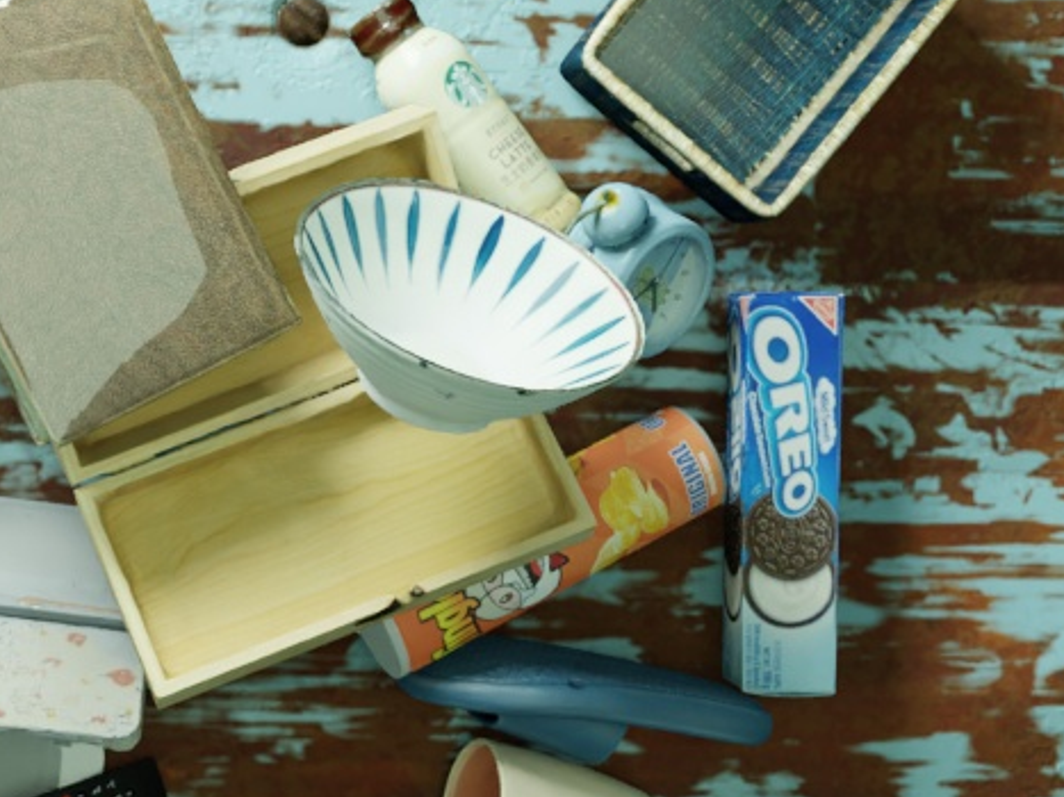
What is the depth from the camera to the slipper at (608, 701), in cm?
115.3
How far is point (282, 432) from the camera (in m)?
1.052
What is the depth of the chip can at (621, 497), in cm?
114.6
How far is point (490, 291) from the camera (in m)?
0.993
